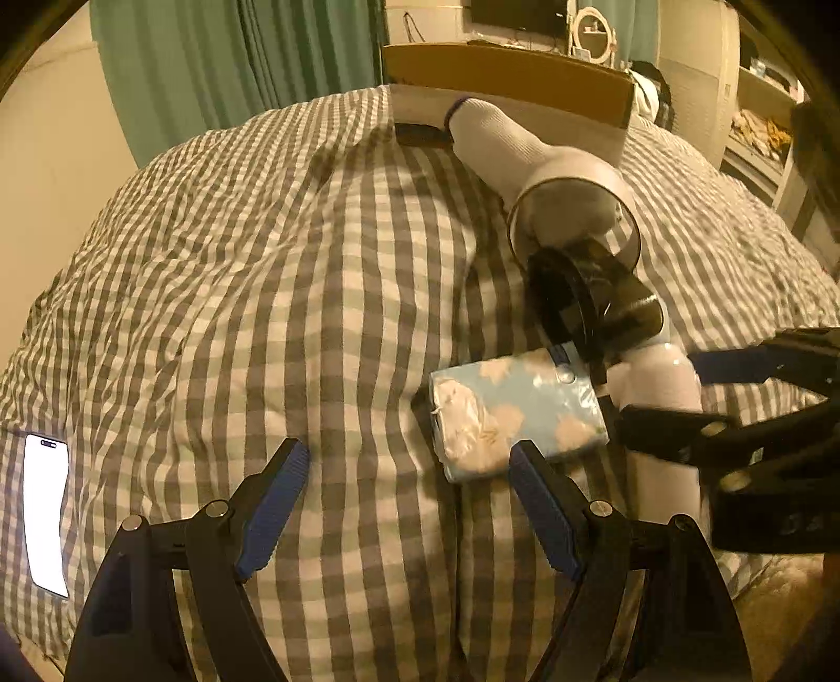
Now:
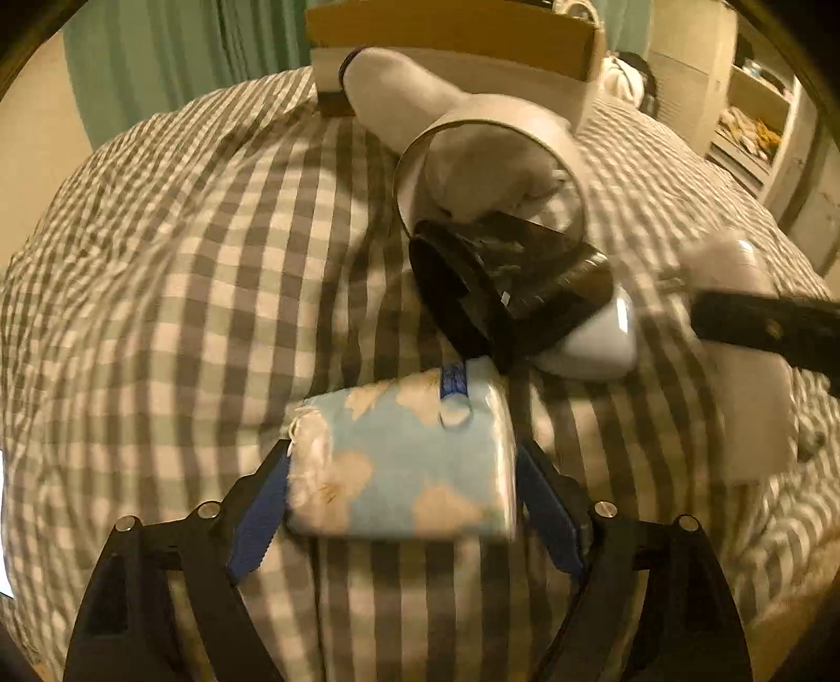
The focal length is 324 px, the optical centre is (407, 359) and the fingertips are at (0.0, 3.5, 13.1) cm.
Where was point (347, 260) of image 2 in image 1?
[466, 272]
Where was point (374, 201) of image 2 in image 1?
[477, 227]
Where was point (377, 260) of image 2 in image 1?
[485, 273]
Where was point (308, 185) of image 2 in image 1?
[427, 210]
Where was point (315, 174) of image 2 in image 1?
[429, 201]
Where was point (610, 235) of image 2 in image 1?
[647, 254]
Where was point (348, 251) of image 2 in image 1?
[466, 265]
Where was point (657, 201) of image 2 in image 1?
[679, 222]
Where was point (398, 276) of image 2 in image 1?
[504, 285]
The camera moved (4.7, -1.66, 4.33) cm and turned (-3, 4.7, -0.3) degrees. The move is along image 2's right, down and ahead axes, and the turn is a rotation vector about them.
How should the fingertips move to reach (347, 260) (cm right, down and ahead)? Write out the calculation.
Same point in image 1: (466, 272)
Lens distortion: small
With the camera's turn undone = (466, 272) rotated by (3, -4.7, 0.3) degrees = (440, 255)
Parallax in x = 440 − 347 = 93 px
Pixels from centre = 440 − 407 = 33 px
Depth = (focal length × move right − pixels from centre × move ahead) ÷ parallax = (324 × 4.7 − 33 × 4.33) ÷ 93 = (1522.8 − 142.89) ÷ 93 = 1379.91 ÷ 93 = 14.8 cm
Right of the camera ≈ -2.9 cm
Down from the camera ≈ -4.8 cm
From the fingertips = (right, down, depth) − fingertips = (-2.9, -4.8, 14.8) − (0.0, 3.5, 13.1) = (-2.9, -8.3, 1.7) cm
Between the fingers? no
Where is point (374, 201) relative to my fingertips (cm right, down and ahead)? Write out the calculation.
Same point in image 1: (477, 227)
Lens distortion: too large to triangulate
Depth by eye ≈ 15.3 cm
Right of the camera ≈ -1.7 cm
Down from the camera ≈ -8.2 cm
From the fingertips = (right, down, depth) − fingertips = (-1.7, -8.2, 15.3) − (0.0, 3.5, 13.1) = (-1.7, -11.7, 2.2) cm
Between the fingers? no
